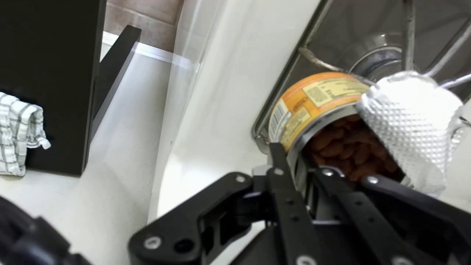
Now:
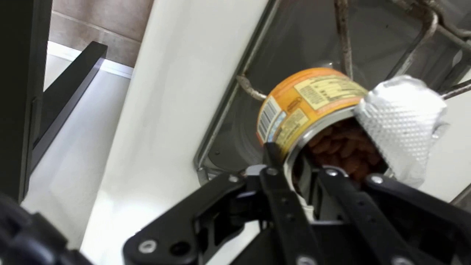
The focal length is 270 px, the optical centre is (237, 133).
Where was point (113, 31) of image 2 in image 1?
[146, 15]
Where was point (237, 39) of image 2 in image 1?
[302, 12]
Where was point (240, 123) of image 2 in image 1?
hidden
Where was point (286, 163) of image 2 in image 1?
moved
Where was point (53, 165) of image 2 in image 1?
[105, 141]
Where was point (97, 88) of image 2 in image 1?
[135, 71]
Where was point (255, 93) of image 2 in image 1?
[319, 62]
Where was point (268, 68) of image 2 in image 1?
[327, 40]
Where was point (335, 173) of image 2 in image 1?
on the gripper
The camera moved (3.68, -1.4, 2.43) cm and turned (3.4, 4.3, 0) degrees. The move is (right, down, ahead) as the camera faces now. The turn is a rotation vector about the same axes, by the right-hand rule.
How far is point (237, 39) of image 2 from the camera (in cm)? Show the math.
Match in image 1: (302, 12)
Lens distortion: small
Corrected for the turn = (302, 12) rotated by (-3.4, -4.3, 0) degrees = (280, 32)
Parallax in x = 280 − 237 = 43 px
Pixels from centre = 280 − 237 = 43 px
Depth = (focal length × move right − pixels from centre × move ahead) ÷ parallax = (270 × 3.68 − 43 × 2.43) ÷ 43 = (993.6 − 104.49) ÷ 43 = 889.11 ÷ 43 = 20.7 cm
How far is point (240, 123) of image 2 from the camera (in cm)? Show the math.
Match in image 1: hidden, so can't triangulate
Depth by eye ≈ 25.8 cm
